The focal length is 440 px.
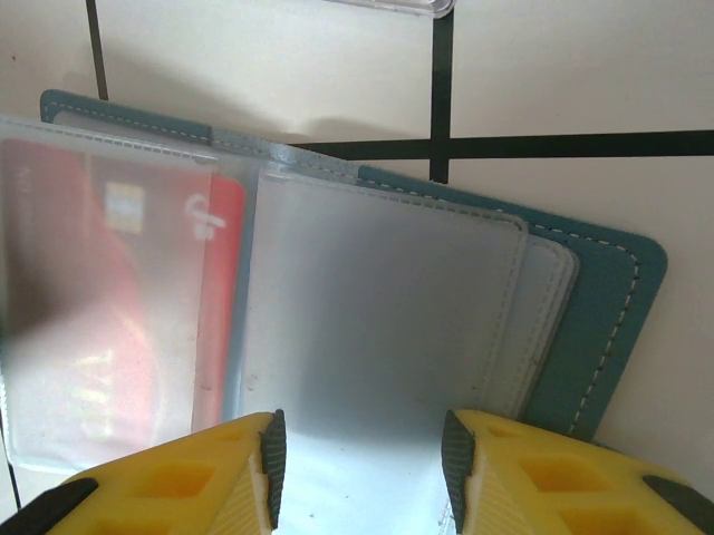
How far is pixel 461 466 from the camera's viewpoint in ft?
0.28

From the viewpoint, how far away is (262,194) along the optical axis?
0.09m

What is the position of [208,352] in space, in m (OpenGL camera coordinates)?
(-0.037, -0.020, -0.111)

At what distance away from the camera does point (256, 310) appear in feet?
0.33

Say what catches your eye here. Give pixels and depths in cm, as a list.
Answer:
- red card (227, 290): 10.5 cm

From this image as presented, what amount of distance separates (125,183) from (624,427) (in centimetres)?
11.5

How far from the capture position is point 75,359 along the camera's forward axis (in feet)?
0.37

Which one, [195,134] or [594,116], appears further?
[195,134]

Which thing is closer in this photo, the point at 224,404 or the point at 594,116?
the point at 594,116

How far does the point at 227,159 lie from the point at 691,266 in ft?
0.30

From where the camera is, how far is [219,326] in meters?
0.11

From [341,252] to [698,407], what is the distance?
2.78 inches

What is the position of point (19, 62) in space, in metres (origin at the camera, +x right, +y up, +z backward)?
(-0.107, 0.067, -0.139)

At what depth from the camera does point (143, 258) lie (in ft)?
0.34

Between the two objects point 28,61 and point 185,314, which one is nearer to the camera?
point 185,314

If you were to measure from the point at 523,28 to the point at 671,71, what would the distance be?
0.080 feet

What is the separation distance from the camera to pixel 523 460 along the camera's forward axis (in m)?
0.07

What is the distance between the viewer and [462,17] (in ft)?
0.26
